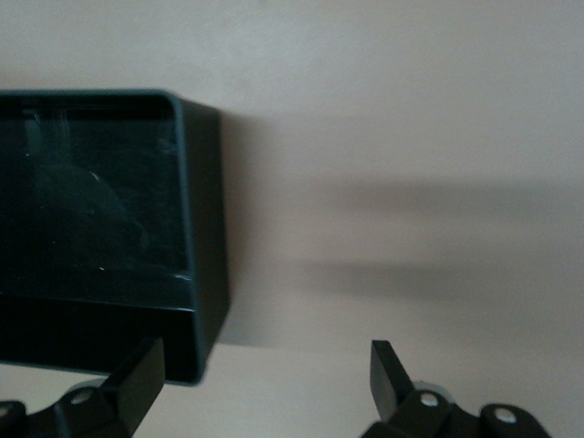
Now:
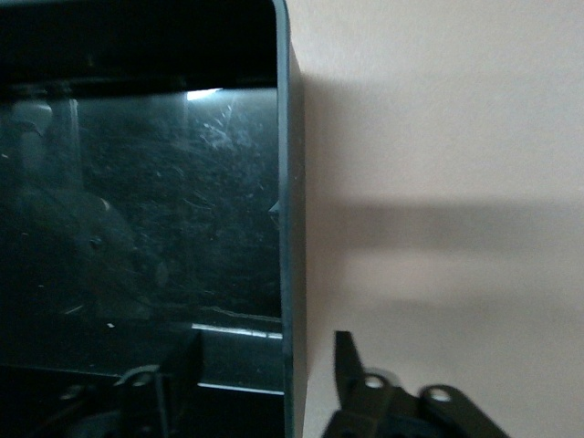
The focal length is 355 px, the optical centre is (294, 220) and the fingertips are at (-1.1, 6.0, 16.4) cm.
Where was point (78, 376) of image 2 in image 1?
[81, 303]
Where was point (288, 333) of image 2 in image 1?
[193, 274]
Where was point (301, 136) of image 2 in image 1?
[213, 153]
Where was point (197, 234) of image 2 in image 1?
[157, 209]
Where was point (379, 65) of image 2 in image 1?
[266, 106]
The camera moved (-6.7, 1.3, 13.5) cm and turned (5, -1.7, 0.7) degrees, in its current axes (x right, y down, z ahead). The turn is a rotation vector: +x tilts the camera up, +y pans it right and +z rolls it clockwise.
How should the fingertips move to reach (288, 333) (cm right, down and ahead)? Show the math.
Same point in image 1: (193, 274)
Lens distortion: small
Without the rotation = (193, 274) rotated by (-5, 1.7, -0.7) degrees = (204, 307)
Shift in x = 204 - 288 = -84 px
Pixels from centre = 204 - 294 = -90 px
Depth = (focal length * move right - pixels from centre * move ahead) / shift = (355 * (-6.7) - (-90) * 13.5) / (-84) = (-2378.5 - (-1215)) / (-84) = -1163.5 / (-84) = 13.9 cm
Right of the camera = (x - centre x) * depth / focal length = (288 - 294) * 13.9 / 355 = -0.2 cm
Down from the camera = (y - centre y) * depth / focal length = (333 - 220) * 13.9 / 355 = 4.4 cm
From the fingertips = (right, down, depth) - fingertips = (-0.2, 4.4, 13.9) - (-1.1, 6.0, 16.4) = (0.9, -1.6, -2.5) cm
Between the fingers? no
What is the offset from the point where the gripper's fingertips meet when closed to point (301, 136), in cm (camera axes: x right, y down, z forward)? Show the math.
Same point in image 1: (213, 153)
Lens distortion: small
Without the rotation = (213, 153) rotated by (-5, 1.7, -0.7) degrees = (224, 186)
Shift in x = 224 - 301 = -77 px
Pixels from centre = 224 - 294 = -70 px
Depth = (focal length * move right - pixels from centre * move ahead) / shift = (355 * (-6.7) - (-70) * 13.5) / (-77) = (-2378.5 - (-945)) / (-77) = -1433.5 / (-77) = 18.6 cm
Right of the camera = (x - centre x) * depth / focal length = (301 - 294) * 18.6 / 355 = 0.4 cm
Down from the camera = (y - centre y) * depth / focal length = (136 - 220) * 18.6 / 355 = -4.4 cm
From the fingertips = (right, down, depth) - fingertips = (0.4, -4.4, 18.6) - (-1.1, 6.0, 16.4) = (1.5, -10.4, 2.2) cm
Between the fingers? no
